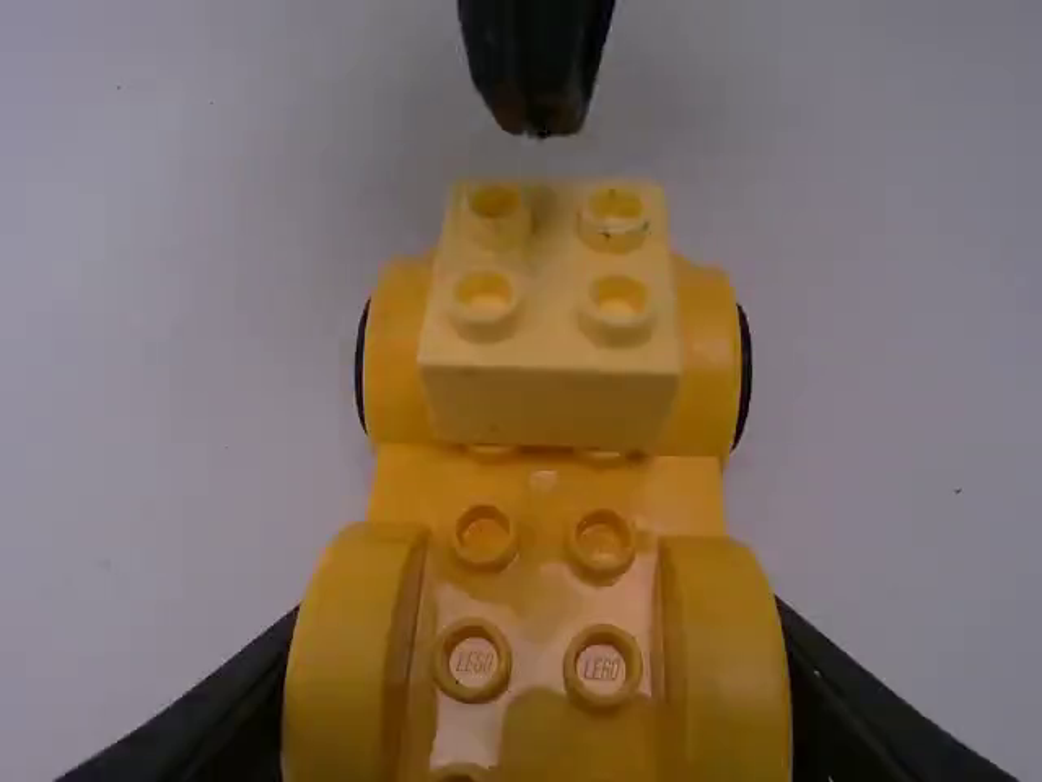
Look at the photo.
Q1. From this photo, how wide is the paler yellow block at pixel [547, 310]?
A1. 34 millimetres

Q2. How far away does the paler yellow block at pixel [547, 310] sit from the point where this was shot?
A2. 84 millimetres

